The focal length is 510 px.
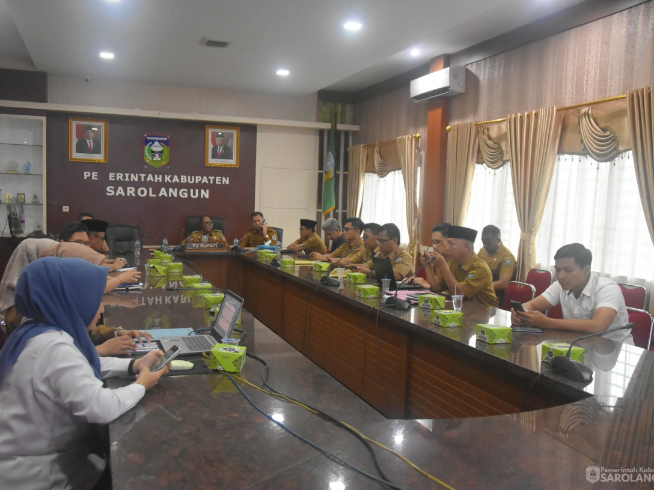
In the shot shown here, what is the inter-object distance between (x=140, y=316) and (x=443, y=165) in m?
4.19

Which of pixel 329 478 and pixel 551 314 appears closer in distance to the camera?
pixel 329 478

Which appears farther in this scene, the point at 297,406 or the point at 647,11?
the point at 647,11

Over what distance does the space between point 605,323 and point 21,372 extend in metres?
2.23

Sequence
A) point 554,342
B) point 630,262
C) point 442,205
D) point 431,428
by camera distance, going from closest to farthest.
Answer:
point 431,428 → point 554,342 → point 630,262 → point 442,205

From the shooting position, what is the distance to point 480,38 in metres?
5.12

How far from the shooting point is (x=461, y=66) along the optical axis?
5.47m

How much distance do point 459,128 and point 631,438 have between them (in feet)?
15.2

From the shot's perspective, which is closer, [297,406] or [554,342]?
[297,406]

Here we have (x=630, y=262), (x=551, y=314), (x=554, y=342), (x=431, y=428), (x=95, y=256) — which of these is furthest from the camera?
(x=630, y=262)

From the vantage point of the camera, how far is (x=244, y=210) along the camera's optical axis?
7.41 meters

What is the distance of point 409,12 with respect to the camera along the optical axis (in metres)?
3.94

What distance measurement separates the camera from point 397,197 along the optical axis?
6610mm

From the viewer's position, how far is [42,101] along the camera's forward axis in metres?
6.33

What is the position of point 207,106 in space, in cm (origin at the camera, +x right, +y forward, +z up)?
(-169, 709, 195)

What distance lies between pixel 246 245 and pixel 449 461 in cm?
612

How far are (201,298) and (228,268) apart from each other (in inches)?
113

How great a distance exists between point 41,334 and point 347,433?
0.81 meters

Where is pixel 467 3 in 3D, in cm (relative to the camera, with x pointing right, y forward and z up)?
(103, 375, 178)

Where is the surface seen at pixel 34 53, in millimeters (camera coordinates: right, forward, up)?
(-3131, 5336, 2056)

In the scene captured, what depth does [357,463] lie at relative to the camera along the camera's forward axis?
1.08 meters

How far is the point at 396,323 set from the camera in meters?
2.61

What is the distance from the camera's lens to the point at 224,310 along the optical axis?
2.08 meters
